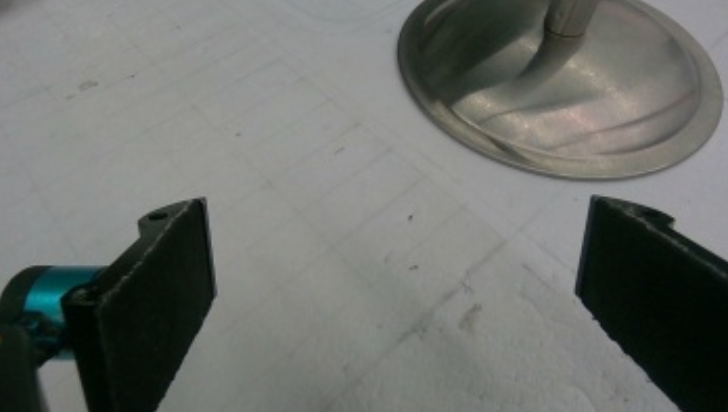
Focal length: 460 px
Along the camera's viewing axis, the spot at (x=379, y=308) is 149 mm out.
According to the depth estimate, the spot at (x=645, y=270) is 83 mm from the camera.
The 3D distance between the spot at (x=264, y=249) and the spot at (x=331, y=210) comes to 29 mm.
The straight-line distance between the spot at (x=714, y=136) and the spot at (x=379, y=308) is 159 mm.
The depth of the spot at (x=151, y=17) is 241 mm.
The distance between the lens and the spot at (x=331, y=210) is 171 mm.
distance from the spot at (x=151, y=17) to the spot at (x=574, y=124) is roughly 219 mm
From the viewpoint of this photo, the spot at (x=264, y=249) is 161 mm away.
